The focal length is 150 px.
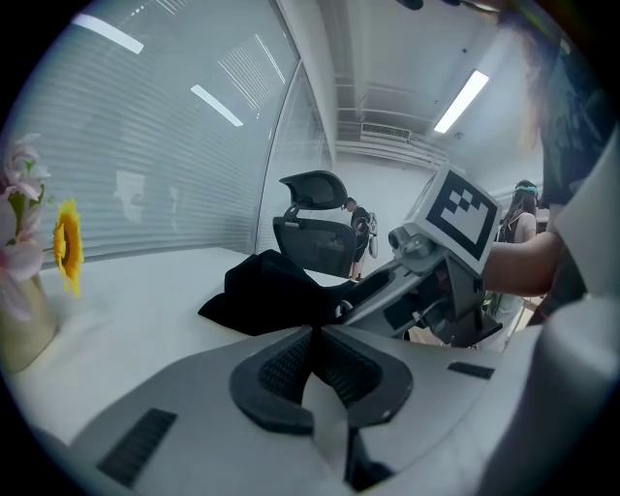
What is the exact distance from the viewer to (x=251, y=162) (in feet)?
2.227

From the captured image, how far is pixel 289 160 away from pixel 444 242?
1.249 m

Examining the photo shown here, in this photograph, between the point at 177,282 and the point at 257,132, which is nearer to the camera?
the point at 177,282

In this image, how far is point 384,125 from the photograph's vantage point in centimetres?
199.9

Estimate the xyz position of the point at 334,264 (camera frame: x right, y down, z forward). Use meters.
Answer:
(0.094, 0.062, 0.620)

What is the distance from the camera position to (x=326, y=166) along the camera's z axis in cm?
235.4

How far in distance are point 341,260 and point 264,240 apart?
0.590 m

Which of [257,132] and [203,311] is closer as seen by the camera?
[203,311]

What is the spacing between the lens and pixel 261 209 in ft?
2.793

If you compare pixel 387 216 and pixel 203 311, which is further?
pixel 387 216

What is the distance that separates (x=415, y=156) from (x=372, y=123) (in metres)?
1.076

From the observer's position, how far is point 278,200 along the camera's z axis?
1.034 m

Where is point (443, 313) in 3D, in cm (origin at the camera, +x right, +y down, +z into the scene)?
(10.4, 5.0, 8.8)

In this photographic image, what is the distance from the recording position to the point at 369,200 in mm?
2908

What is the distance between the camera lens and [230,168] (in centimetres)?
56.0

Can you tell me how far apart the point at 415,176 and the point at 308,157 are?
2725mm

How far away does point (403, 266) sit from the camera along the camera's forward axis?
12.4 centimetres
